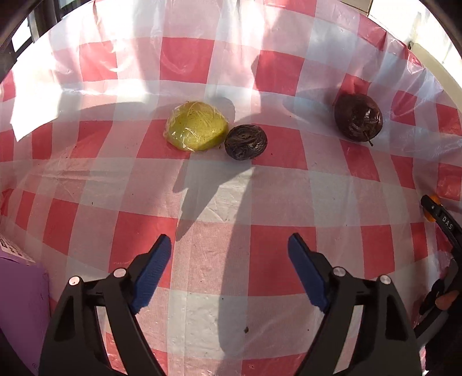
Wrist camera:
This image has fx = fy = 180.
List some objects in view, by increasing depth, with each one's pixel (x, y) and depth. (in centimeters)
- dark wrinkled passion fruit: [245, 142], 14.0 cm
- yellow-green fruit: [196, 125], 14.9 cm
- dark wrinkled passion fruit: [357, 116], 15.0 cm

